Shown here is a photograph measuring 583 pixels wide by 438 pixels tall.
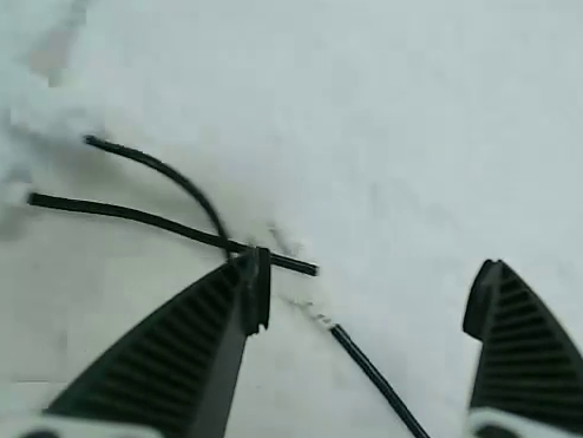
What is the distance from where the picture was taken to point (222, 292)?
11.9cm

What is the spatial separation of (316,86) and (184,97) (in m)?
0.06

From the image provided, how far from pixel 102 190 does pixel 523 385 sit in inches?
8.09

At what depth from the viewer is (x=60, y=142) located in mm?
243

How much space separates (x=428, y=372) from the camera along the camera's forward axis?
0.804ft

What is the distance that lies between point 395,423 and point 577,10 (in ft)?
0.63

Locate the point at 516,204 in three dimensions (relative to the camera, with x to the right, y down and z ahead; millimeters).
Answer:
(93, -6, 223)

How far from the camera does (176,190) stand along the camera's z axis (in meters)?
0.24

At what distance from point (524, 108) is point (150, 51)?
0.16 meters

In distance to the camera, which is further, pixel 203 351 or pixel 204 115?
pixel 204 115

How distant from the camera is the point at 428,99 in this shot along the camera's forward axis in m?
0.22

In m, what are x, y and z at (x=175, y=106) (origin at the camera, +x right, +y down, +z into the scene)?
(-0.051, -0.049, 0.234)

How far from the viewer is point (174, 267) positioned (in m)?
0.25

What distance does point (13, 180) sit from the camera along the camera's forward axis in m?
0.24

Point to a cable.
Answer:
(154, 220)

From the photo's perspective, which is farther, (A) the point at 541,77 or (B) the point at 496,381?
(A) the point at 541,77

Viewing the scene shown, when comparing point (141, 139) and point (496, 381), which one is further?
point (141, 139)

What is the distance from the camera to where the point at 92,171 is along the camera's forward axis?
0.808 feet
